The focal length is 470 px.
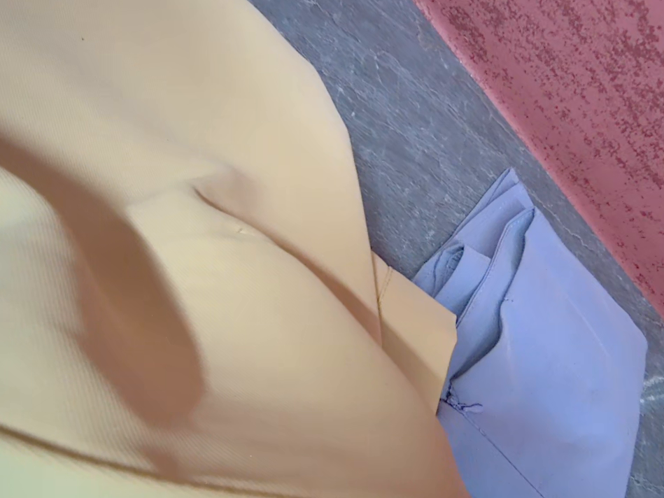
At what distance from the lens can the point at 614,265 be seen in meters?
0.44

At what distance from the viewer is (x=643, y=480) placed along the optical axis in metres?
0.34

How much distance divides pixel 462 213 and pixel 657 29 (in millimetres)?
213

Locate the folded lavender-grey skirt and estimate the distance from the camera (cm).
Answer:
(541, 396), 26.7 cm

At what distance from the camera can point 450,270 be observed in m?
0.31

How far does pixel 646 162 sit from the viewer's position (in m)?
0.40

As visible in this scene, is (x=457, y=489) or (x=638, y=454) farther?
(x=638, y=454)

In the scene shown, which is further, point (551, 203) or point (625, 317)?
point (551, 203)

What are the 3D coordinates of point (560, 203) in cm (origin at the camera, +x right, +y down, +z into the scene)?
(22.4, -4.3, 42.8)

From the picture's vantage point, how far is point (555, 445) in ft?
0.84

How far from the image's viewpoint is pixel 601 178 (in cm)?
43.4

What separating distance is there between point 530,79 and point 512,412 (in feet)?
1.01

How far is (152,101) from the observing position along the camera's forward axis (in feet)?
0.68

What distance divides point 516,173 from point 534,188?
0.03 m

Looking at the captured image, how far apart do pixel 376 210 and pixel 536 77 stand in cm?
23.3

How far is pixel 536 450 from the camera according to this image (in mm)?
250

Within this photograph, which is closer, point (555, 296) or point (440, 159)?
point (555, 296)

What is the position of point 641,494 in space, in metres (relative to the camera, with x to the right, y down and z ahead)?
(0.255, 0.192, 0.331)
